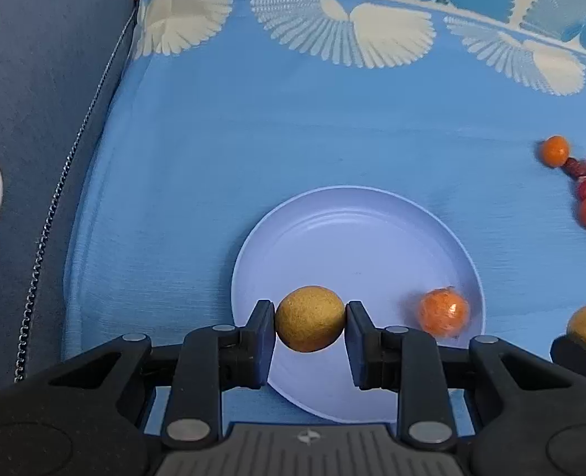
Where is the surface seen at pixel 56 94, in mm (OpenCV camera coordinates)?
(-208, -120, 298)

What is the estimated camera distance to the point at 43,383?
0.070 metres

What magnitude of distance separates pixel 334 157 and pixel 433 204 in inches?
4.34

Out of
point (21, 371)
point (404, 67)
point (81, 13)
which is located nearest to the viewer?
point (21, 371)

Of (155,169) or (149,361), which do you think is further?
(155,169)

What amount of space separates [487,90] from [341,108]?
221 millimetres

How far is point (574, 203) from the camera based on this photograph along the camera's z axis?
0.403 m

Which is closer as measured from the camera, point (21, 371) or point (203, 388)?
point (203, 388)

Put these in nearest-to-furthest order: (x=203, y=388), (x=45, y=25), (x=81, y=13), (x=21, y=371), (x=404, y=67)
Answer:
(x=203, y=388) → (x=21, y=371) → (x=45, y=25) → (x=81, y=13) → (x=404, y=67)

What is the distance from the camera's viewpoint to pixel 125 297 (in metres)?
0.307

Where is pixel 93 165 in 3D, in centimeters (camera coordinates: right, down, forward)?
(-19.1, -6.6, 35.4)

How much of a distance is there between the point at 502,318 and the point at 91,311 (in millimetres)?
345

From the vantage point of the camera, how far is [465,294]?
0.319m

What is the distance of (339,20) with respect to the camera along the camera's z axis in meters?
0.529

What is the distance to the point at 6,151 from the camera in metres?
0.234

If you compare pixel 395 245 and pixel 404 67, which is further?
pixel 404 67

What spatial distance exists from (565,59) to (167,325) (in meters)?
0.737

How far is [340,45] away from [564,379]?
20.53 inches

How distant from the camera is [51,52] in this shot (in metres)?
0.290

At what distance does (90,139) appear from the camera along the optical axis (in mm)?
368

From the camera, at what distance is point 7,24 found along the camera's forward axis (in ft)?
0.866

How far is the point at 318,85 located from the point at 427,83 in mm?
145

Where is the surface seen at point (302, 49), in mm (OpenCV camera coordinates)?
(10, -244, 494)
